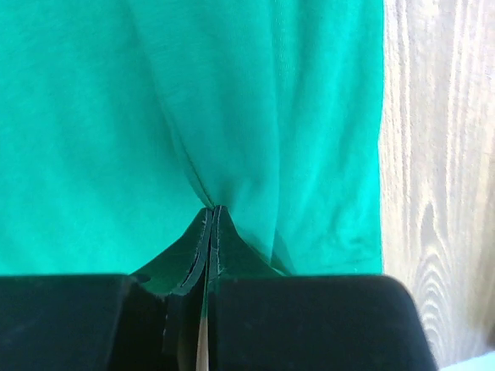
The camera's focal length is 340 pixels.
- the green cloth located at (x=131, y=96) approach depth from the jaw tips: 5 cm
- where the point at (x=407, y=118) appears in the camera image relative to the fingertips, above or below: Above
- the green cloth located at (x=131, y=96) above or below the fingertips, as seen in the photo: Above
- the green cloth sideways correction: Left: 4 cm
